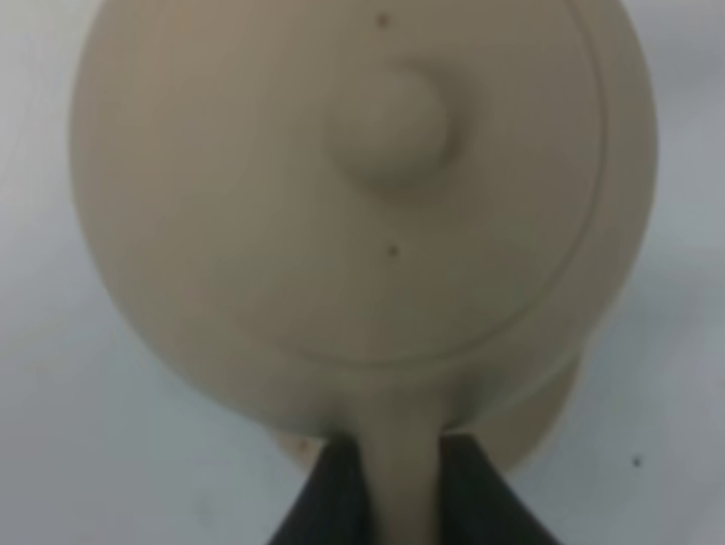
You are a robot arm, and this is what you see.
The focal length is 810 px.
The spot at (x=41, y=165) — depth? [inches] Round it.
9 inches
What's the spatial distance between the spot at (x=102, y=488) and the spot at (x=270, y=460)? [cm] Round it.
5 centimetres
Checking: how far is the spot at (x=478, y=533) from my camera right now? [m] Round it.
0.09 metres
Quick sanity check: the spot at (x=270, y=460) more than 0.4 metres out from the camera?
no
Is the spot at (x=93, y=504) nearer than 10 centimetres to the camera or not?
no
